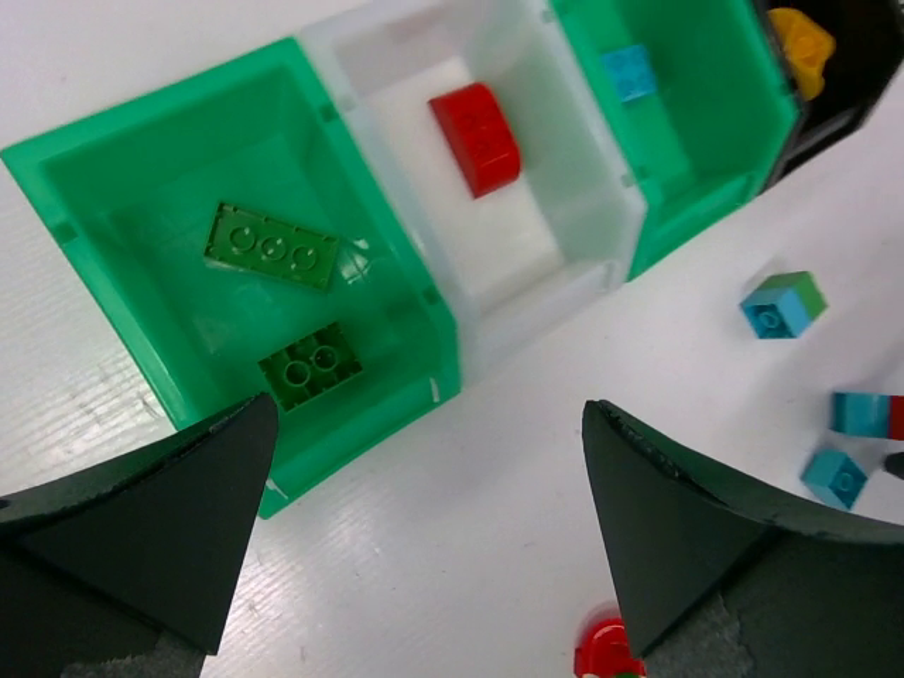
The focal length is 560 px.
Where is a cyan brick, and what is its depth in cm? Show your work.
Position in the image: (630, 71)
Edge pixels: (621, 48), (639, 98)
Size in pixels = sqrt((639 - 621)**2 + (98 - 48)**2) = 53 px
Physical size ~ 3.3 cm
Distance from the camera = focal length * physical size / size in pixels = 560 * 3.3 / 53 = 34.9 cm
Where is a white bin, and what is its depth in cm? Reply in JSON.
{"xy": [544, 290], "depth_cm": 31.5}
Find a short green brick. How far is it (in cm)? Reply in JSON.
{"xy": [311, 365], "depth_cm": 28.7}
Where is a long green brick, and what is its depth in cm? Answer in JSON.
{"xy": [271, 243], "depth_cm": 29.1}
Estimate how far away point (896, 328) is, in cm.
45.0
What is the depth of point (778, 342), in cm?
41.0
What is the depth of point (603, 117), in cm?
27.6
